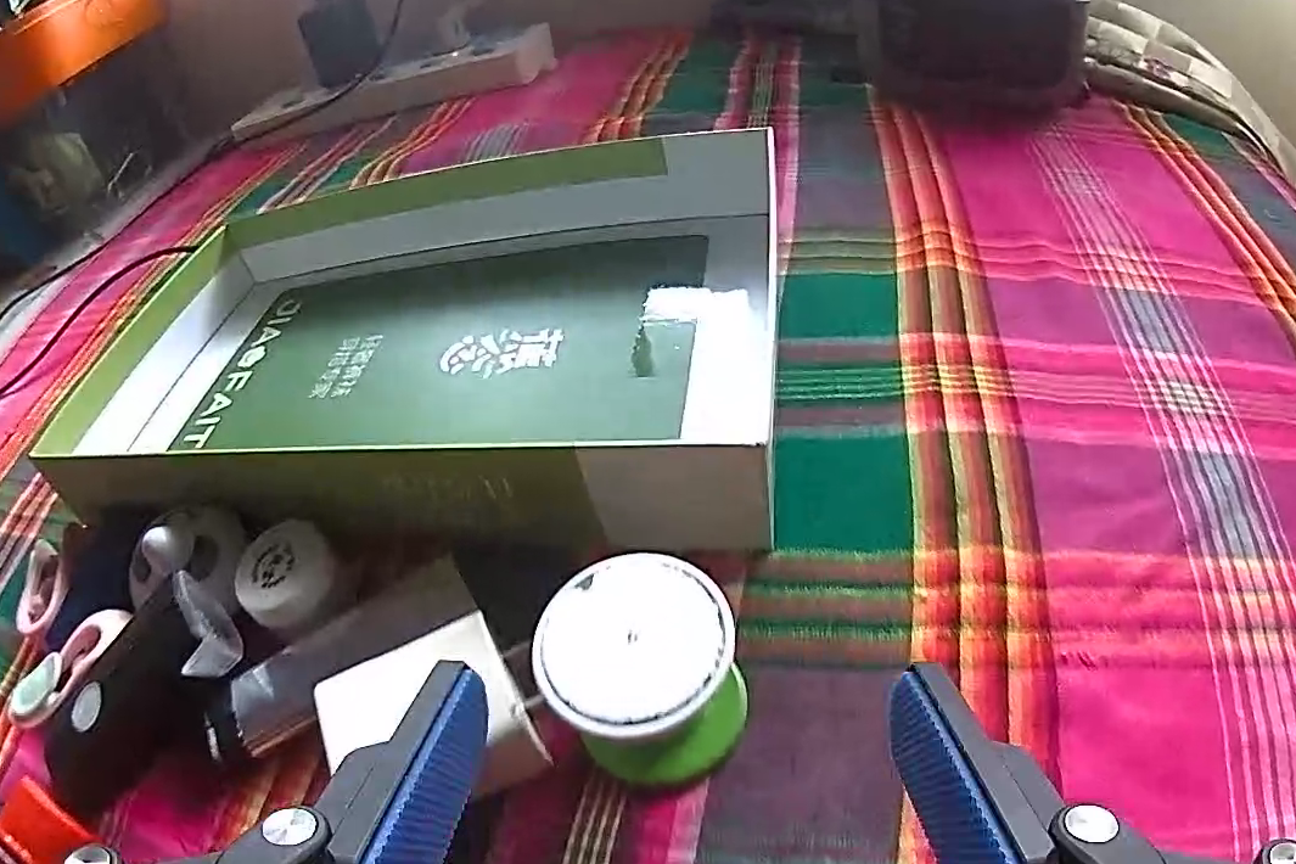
<question>How broad is the green-and-white spool? (in metres) No need to be exact.</question>
<answer>0.03 meters</answer>
<question>Which object, the green-and-white spool or the green-and-white box, has more distance to the camera?</question>
<answer>I think the green-and-white box.</answer>
<question>Distance of the green-and-white box at x=534, y=347 relative to the green-and-white spool at x=635, y=638? (in metres) No need to be exact.</question>
<answer>My estimate is 0.13 meters.</answer>
